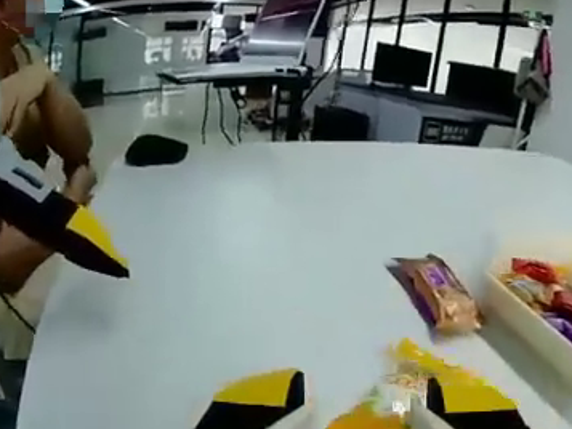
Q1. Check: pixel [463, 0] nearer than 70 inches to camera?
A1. no

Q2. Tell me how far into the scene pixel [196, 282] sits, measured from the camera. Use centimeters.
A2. 23 centimeters

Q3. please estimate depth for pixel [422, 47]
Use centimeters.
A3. 374 centimeters

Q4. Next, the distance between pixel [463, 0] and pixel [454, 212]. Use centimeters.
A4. 404 centimeters

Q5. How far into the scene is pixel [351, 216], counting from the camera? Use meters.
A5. 0.33 meters

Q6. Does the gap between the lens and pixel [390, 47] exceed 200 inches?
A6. no

